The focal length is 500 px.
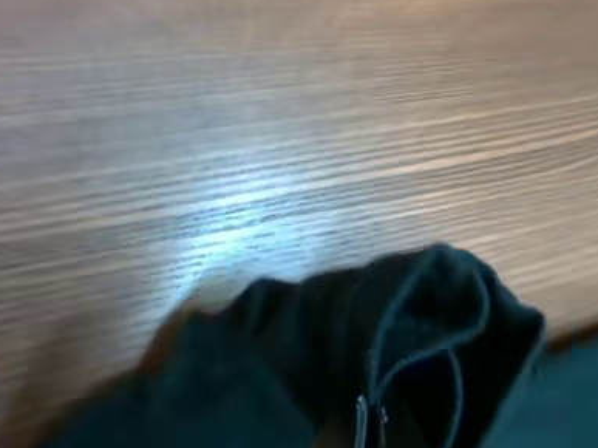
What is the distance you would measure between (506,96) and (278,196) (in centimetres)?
13.8

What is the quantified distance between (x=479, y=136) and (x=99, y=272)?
18.6cm

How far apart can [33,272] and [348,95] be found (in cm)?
14.6

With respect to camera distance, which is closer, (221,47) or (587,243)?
(221,47)

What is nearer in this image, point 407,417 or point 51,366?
point 407,417

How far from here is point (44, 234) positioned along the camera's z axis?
198mm

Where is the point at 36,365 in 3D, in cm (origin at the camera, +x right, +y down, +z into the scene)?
(-9.2, 5.0, 19.2)

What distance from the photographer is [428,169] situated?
0.792 ft

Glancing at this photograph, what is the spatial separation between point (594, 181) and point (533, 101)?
0.060 metres

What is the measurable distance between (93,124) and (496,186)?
187 millimetres

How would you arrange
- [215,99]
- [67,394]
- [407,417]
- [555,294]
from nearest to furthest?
[407,417] < [67,394] < [215,99] < [555,294]

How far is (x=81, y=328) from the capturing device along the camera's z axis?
19.7 cm

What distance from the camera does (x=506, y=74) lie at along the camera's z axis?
10.24 inches

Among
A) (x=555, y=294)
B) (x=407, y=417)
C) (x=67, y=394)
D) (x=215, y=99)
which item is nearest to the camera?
(x=407, y=417)

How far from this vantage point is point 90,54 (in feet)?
0.685

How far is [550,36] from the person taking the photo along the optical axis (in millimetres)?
272

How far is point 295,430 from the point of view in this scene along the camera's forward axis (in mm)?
208

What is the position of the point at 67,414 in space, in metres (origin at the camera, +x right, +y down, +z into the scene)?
(-0.082, 0.069, 0.192)

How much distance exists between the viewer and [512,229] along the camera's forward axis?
25.0cm

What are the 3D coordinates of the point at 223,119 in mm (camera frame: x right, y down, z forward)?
(-31, -44, 219)

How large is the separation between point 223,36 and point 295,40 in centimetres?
3.2

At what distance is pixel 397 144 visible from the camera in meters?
0.239

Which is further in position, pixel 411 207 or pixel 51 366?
pixel 411 207
